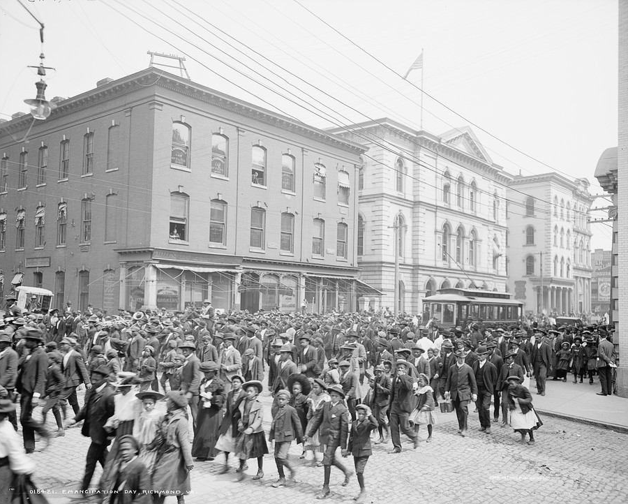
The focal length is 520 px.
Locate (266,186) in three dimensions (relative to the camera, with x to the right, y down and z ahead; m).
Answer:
(-3.14, -4.40, 34.87)

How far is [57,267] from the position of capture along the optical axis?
1289 inches

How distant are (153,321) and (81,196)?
15.5m

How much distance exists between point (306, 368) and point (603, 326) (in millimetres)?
23349

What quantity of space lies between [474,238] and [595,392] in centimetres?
4245

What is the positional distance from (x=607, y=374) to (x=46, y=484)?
611 inches

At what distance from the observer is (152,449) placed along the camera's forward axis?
677 cm

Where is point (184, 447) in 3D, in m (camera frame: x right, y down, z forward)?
(-1.67, 2.53, 6.74)

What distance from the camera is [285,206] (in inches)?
1420

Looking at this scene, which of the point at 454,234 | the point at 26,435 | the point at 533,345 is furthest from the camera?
the point at 454,234

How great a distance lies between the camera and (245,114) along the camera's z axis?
1315 inches

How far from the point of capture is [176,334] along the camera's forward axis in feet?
51.0

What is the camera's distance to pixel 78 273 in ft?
104

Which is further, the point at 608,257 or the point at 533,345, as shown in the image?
the point at 608,257

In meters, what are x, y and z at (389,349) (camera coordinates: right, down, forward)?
(2.20, 2.86, 15.30)

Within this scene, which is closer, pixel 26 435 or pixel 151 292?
pixel 26 435

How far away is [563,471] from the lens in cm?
929

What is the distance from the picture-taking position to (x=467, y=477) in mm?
8744

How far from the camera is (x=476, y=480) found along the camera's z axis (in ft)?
28.3

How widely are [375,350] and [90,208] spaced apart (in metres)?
20.8

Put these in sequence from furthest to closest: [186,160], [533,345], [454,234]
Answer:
1. [454,234]
2. [186,160]
3. [533,345]

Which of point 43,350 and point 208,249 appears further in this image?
point 208,249

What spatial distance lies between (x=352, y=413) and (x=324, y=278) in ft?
90.0
